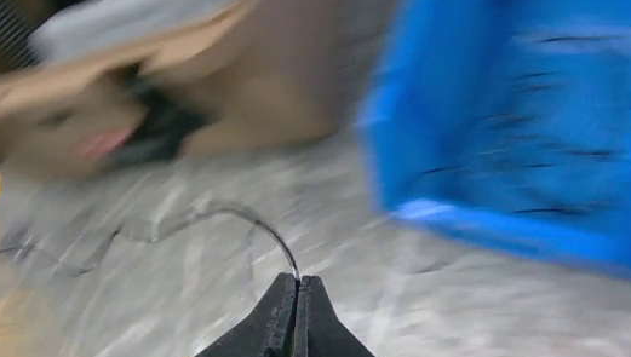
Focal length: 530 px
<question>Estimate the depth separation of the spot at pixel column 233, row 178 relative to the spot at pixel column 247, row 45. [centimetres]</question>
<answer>about 16.2 cm</answer>
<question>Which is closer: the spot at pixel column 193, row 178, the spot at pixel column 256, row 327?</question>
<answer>the spot at pixel column 256, row 327</answer>
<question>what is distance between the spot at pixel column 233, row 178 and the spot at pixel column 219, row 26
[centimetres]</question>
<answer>about 20.6 cm</answer>
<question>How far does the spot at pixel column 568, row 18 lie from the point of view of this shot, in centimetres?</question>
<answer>about 40.2 cm</answer>
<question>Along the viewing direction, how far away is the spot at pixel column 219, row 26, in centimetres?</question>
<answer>about 31.4 cm</answer>
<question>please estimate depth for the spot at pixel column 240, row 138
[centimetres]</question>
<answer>about 46.8 cm</answer>
